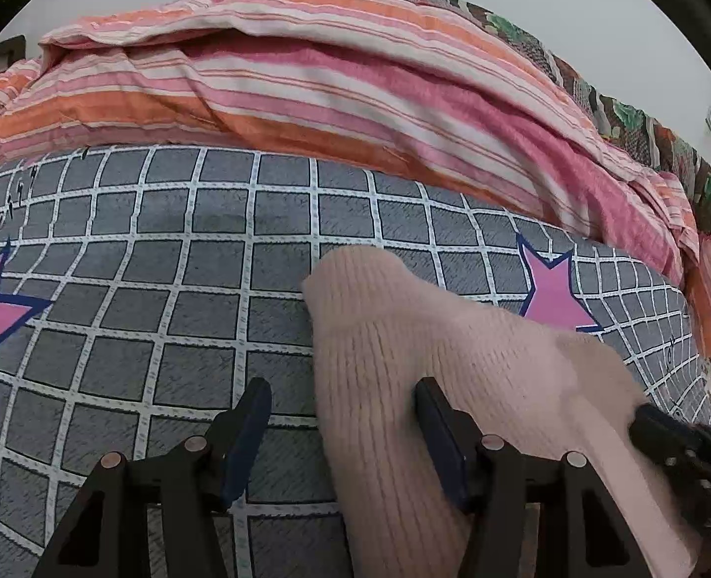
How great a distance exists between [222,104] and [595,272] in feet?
1.284

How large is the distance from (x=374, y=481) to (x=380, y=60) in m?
0.274

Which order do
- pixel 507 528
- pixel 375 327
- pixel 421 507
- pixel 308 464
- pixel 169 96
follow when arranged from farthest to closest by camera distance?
1. pixel 169 96
2. pixel 375 327
3. pixel 308 464
4. pixel 421 507
5. pixel 507 528

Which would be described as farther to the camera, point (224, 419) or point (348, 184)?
point (348, 184)

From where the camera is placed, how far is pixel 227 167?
19.2 centimetres

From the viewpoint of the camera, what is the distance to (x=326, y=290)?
0.147m

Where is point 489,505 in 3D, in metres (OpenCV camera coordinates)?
(0.031, 0.048, 0.051)

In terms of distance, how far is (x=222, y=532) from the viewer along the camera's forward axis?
0.074 metres

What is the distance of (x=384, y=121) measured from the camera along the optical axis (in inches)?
8.71

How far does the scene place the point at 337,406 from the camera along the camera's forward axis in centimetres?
10.6

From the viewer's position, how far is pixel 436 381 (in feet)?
0.376

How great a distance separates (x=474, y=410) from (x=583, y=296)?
0.227 metres

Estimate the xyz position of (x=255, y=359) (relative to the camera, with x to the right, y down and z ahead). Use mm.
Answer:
(-47, 33, 135)

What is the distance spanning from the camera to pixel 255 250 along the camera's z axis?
0.587 feet

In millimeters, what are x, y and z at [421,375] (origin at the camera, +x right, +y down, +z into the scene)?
(26, 34, 115)

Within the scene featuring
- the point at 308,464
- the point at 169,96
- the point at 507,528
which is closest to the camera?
the point at 507,528

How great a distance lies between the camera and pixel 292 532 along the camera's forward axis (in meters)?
0.082

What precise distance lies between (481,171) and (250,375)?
252 millimetres

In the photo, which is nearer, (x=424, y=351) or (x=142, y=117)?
(x=424, y=351)

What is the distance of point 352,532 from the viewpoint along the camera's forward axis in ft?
0.255

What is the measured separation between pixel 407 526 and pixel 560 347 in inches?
5.66

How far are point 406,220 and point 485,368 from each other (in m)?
0.124

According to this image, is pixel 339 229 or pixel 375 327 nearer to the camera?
pixel 375 327
